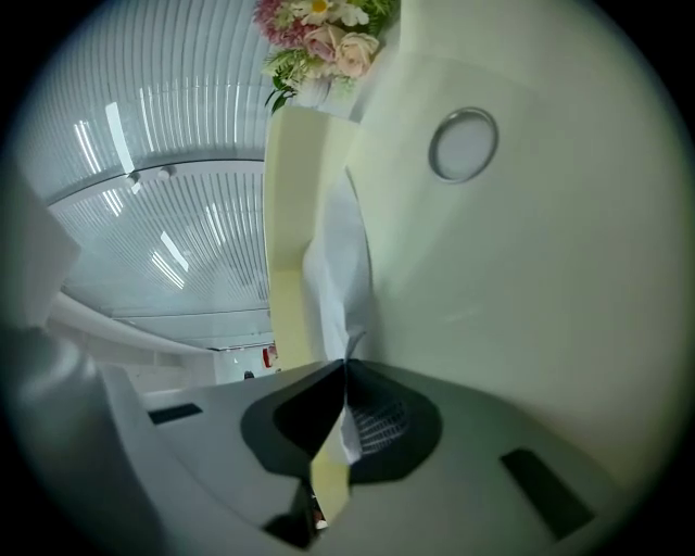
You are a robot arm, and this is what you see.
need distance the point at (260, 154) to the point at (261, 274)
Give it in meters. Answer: 0.548
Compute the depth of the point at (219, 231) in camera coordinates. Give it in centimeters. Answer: 43.8
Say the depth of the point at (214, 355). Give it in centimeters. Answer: 254.2
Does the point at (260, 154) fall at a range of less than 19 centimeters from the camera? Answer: no
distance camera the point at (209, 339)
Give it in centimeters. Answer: 161.3
